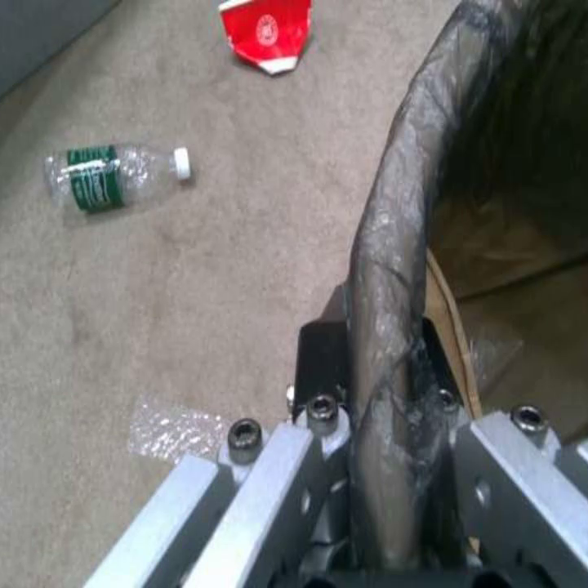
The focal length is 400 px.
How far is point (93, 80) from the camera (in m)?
0.648
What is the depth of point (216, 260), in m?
0.506
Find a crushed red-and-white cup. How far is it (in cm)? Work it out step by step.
Pixel: (267, 31)
Edge pixels: (228, 37), (306, 37)
Span in the image = 306 - 228 = 78 px
Physical span: about 13.7 cm
Depth = focal length * physical span / span in the image = 400 * 13.7 / 78 = 70.3 cm
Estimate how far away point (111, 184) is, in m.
0.515
